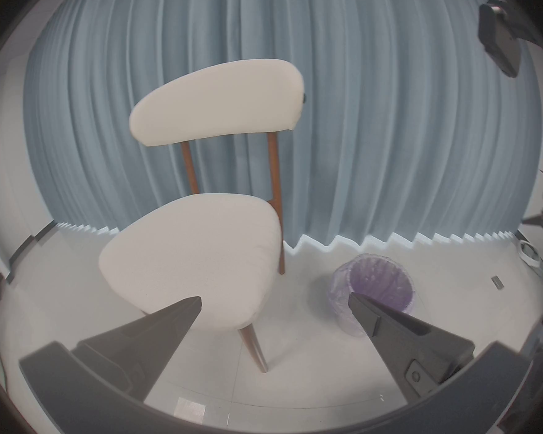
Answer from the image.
Point x=373, y=177 sits 629 millimeters from the camera.
Point x=174, y=255 sits 248 millimeters from the camera.
In this image, the depth of point x=385, y=187 is roughly 686 millimeters.
